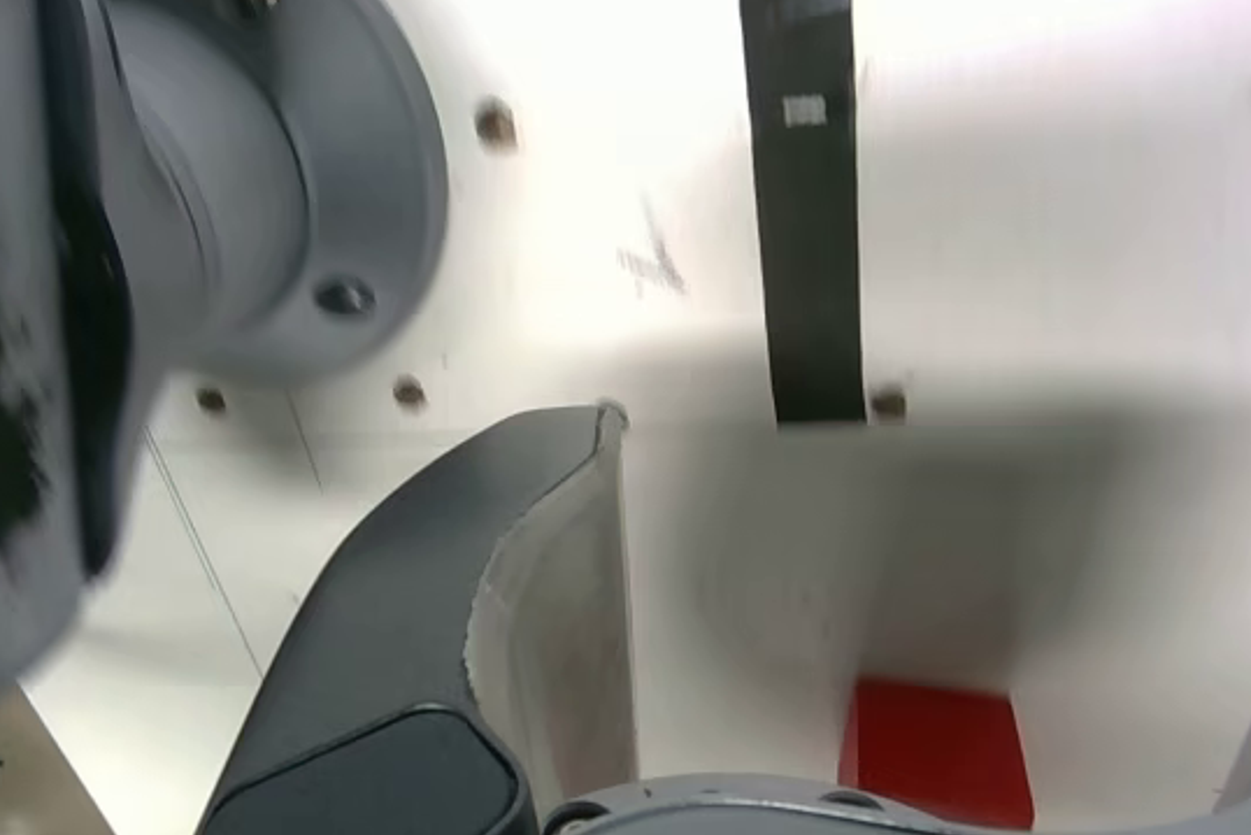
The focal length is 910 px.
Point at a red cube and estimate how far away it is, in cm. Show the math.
Pixel: (940, 747)
Edge pixels: (844, 738), (1024, 764)
Span in the image = √((1024 - 844)² + (764 - 738)²) = 182 px
Physical span ≈ 4.3 cm
Depth = focal length · physical span / span in the image = 910 · 4.3 / 182 = 21.5 cm
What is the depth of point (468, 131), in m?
0.189
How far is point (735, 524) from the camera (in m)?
0.228
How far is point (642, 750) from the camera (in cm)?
27.7
